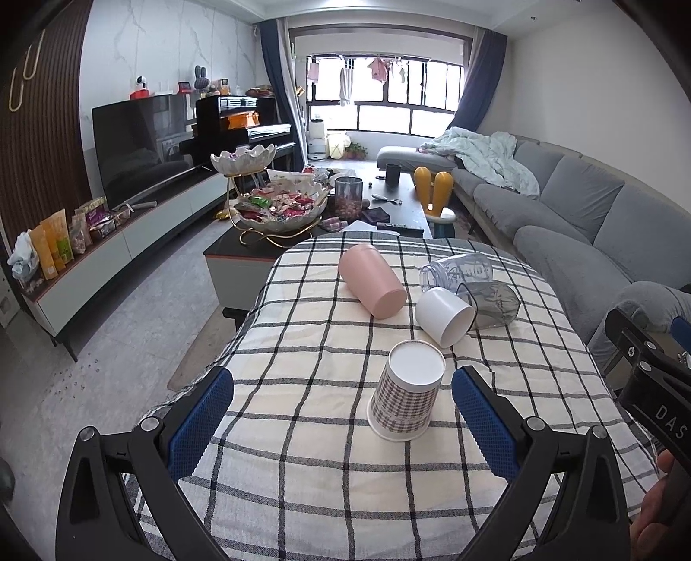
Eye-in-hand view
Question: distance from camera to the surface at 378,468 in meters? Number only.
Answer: 0.22

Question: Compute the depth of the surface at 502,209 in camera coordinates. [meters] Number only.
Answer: 1.23

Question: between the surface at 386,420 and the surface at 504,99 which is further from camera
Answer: surface at 504,99

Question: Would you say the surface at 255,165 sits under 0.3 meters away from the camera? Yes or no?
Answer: no

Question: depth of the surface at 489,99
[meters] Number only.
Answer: 2.29

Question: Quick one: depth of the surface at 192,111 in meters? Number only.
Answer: 1.68

